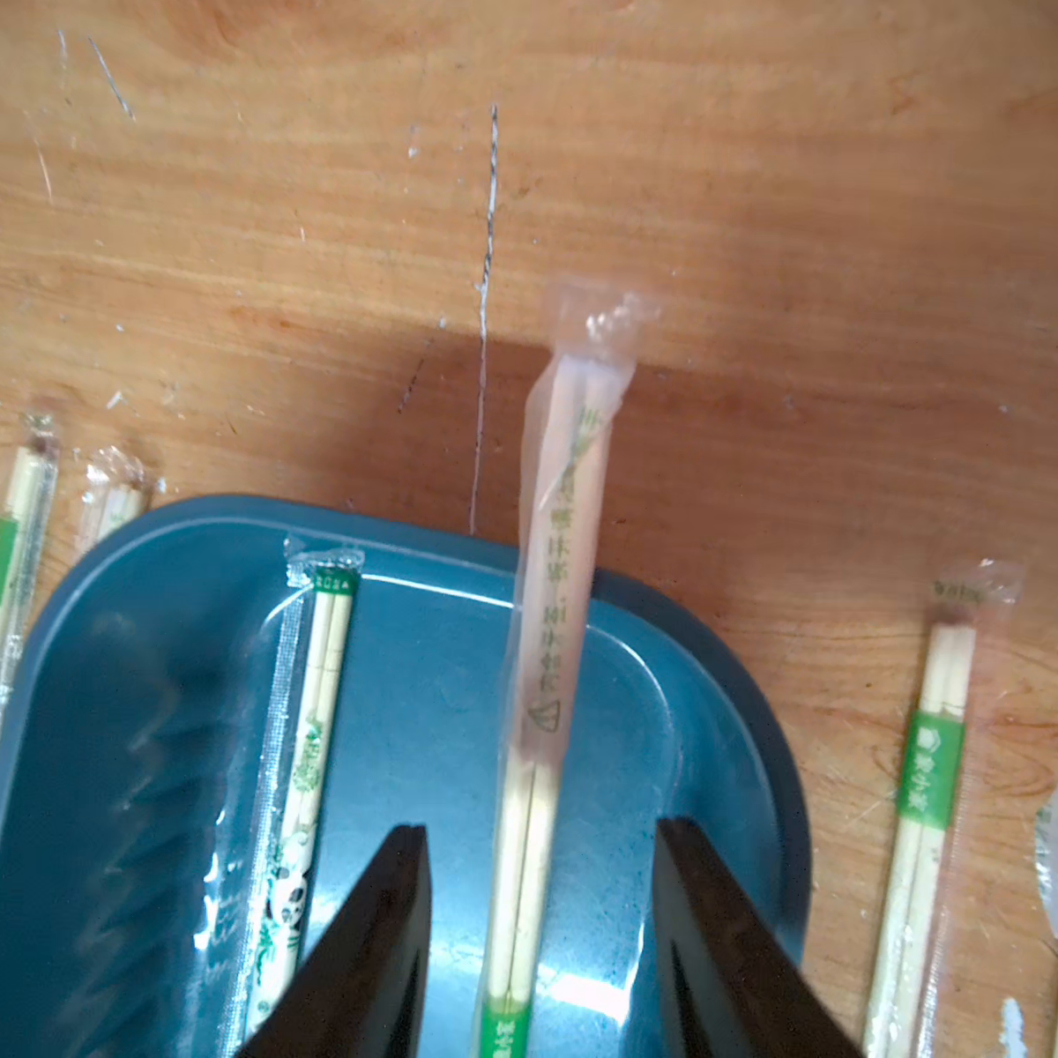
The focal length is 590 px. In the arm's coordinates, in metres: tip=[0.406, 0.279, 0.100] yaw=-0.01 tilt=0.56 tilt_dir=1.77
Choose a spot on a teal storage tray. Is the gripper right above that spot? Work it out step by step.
Teal storage tray: at (125, 695)
Going straight down, the gripper lands at: (579, 724)
Gap right in the picture ≈ -0.114 m
Gap up in the picture ≈ 0.011 m
Picture right, in the arm's axes = (cos(yaw), sin(yaw)) = (cos(-0.01), sin(-0.01)) = (1.000, -0.010)
Picture up, in the arm's axes = (-sin(yaw), cos(yaw)) = (0.010, 1.000)
Move = gap right × picture right + gap up × picture up = -0.114 × (1.000, -0.010) + 0.011 × (0.010, 1.000) = (-0.114, 0.012) m
New position = tip + move = (0.406, 0.279) + (-0.114, 0.012) = (0.292, 0.291) m
Length of the move = √((-0.114)² + 0.012²) = 0.115 m
Lined up (within 0.02 m)? 0.115 ≥ 0.02, so no
